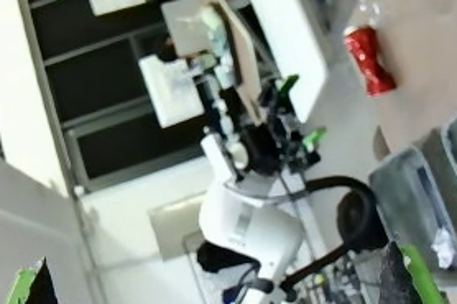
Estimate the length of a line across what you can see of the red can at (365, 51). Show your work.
Actual span ≈ 12.0 cm
Opposite edges: (356, 27), (381, 93)
Apparent span = √((381 − 356)² + (93 − 27)²) = 71 px
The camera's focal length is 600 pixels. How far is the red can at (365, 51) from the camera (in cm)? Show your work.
Distance from the camera = focal length × actual span ÷ apparent span = 600 × 12.0 ÷ 71 = 101.4 cm
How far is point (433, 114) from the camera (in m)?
0.89
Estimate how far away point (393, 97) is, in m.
1.04
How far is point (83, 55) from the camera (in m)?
5.55
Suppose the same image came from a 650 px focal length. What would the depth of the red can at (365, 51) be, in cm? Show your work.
Distance from the camera = focal length × actual span ÷ apparent span = 650 × 12.0 ÷ 71 = 109.9 cm
